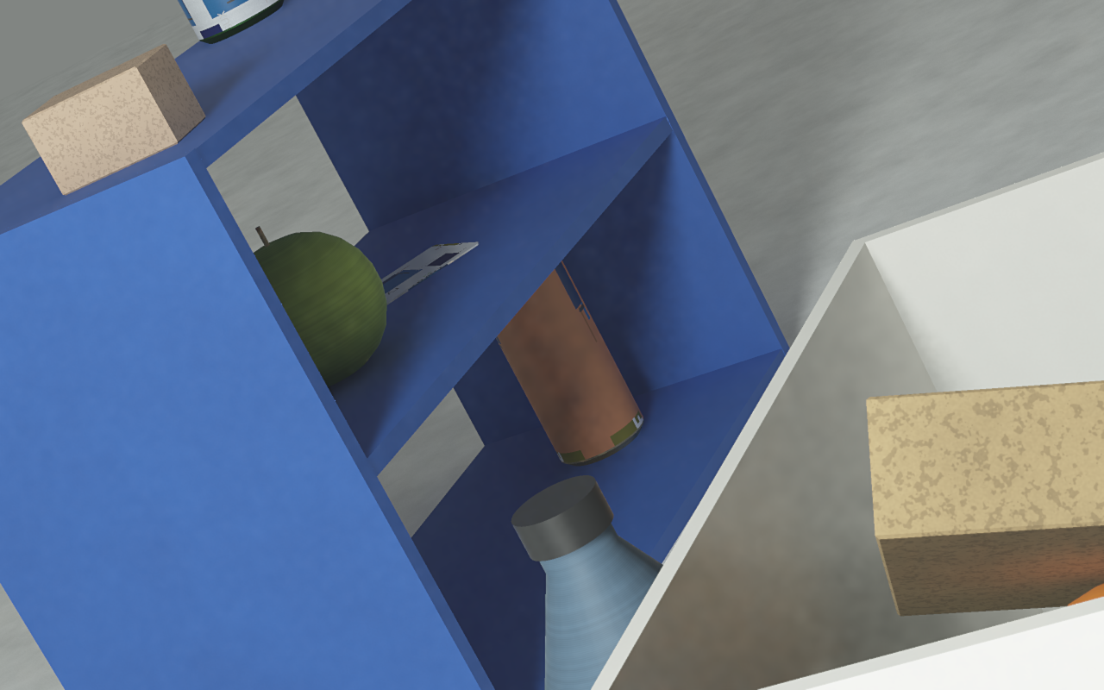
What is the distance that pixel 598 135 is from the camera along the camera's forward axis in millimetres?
1469

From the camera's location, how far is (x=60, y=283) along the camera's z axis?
111.6cm

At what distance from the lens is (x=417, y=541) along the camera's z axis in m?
1.485

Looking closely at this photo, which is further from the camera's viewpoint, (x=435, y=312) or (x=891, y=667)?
(x=435, y=312)

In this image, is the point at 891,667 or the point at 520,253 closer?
the point at 891,667

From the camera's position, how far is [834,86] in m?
2.047

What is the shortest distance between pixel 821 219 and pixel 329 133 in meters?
0.367

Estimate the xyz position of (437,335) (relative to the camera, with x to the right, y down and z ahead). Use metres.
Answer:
(-0.055, -0.004, 1.245)

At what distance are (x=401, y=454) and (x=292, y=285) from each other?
0.489 metres

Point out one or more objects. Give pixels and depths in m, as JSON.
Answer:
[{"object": "can", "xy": [570, 373], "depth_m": 1.441}]

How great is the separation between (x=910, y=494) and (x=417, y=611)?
1.835 feet

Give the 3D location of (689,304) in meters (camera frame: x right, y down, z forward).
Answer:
(0.079, -0.023, 1.496)

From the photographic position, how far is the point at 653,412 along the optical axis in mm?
1493

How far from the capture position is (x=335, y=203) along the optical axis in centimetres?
261.5

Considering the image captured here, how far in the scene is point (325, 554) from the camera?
3.708ft

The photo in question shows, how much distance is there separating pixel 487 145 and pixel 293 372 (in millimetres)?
430

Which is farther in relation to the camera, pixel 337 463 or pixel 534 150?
pixel 534 150

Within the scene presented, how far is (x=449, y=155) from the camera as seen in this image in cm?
150.9
